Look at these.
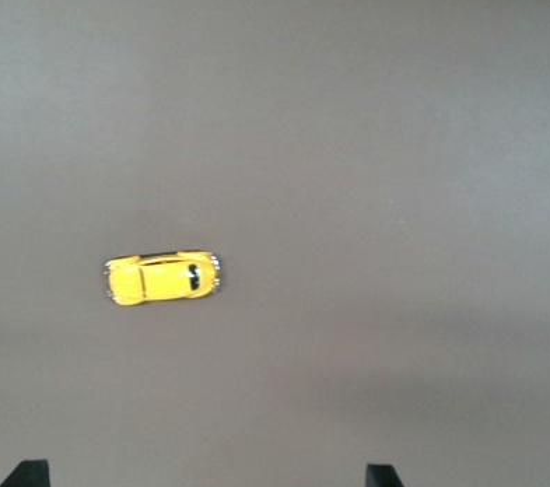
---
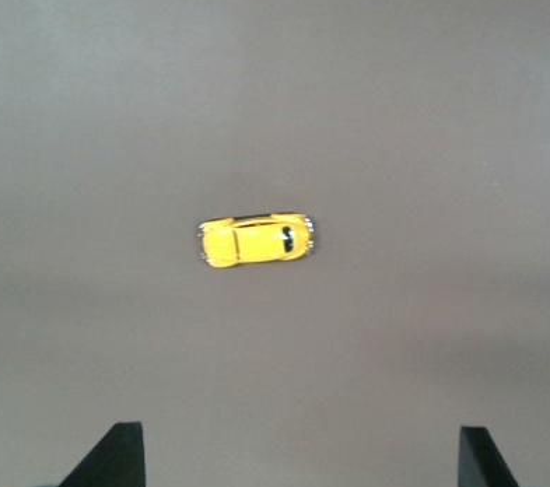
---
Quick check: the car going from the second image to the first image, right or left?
left

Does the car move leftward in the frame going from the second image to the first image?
yes

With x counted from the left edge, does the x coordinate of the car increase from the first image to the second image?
yes

